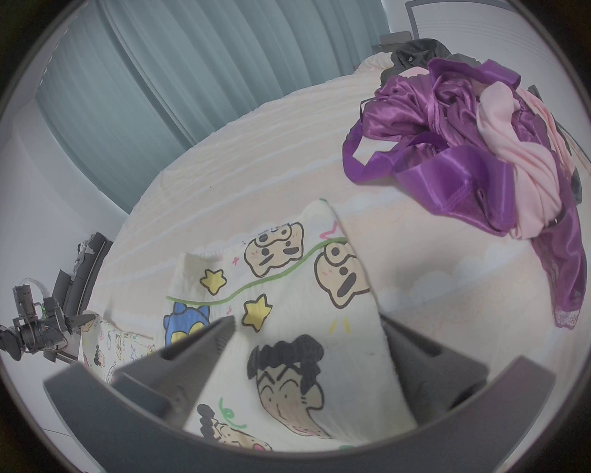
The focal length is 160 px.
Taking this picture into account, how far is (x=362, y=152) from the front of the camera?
150 mm

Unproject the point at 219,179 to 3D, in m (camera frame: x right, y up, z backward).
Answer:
(-0.136, 0.102, -0.261)

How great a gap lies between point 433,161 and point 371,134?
4.11 inches

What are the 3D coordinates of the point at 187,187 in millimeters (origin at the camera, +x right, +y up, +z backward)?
(-255, 118, -327)

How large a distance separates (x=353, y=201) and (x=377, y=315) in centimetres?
8.7

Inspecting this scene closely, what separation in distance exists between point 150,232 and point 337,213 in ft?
1.283

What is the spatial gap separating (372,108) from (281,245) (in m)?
0.190

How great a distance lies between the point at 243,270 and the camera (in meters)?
0.120

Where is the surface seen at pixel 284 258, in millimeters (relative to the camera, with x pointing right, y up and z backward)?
(-7, -15, -111)

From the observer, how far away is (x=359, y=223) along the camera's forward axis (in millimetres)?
110

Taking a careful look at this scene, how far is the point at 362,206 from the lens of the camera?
0.384ft

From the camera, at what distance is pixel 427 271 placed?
74 millimetres

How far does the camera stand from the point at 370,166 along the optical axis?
11.4 cm

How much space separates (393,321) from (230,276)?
0.116m

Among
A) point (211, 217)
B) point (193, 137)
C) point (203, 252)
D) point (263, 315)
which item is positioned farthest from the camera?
point (193, 137)

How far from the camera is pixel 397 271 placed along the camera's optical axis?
0.082 m

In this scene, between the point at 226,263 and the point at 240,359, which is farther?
the point at 226,263

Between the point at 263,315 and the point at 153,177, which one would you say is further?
the point at 153,177

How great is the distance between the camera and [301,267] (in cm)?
9.9

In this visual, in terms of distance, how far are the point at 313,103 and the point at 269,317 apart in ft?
1.616

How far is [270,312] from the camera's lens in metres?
0.092

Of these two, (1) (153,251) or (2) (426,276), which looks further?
(1) (153,251)

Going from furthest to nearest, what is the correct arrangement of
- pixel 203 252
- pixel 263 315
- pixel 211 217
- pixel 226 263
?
pixel 211 217, pixel 203 252, pixel 226 263, pixel 263 315
